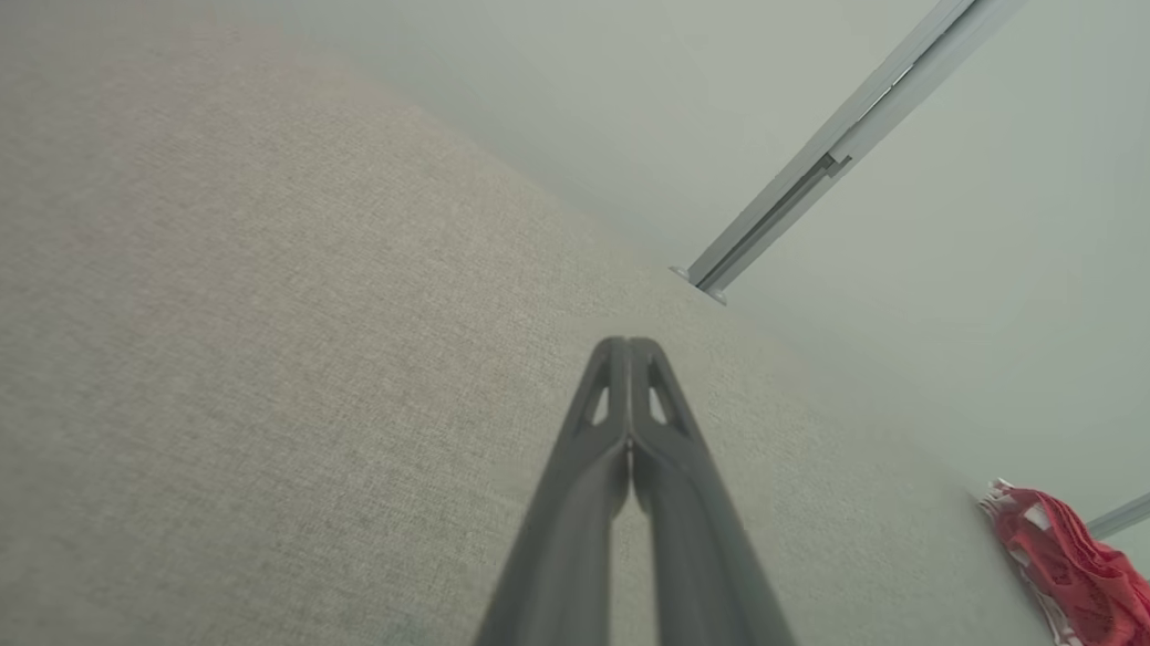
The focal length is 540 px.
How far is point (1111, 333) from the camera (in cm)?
83.5
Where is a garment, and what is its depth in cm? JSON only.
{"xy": [1091, 591], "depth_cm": 41.5}
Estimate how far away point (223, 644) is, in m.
0.131
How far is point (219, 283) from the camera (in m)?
0.192
